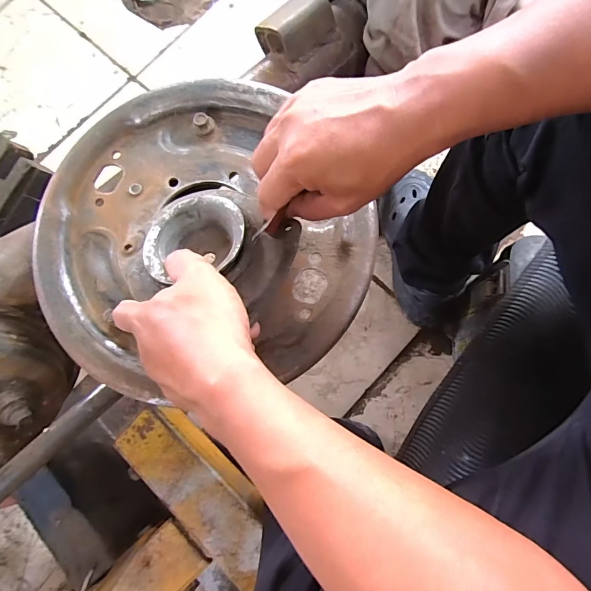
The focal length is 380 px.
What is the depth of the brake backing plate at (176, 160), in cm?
31.7
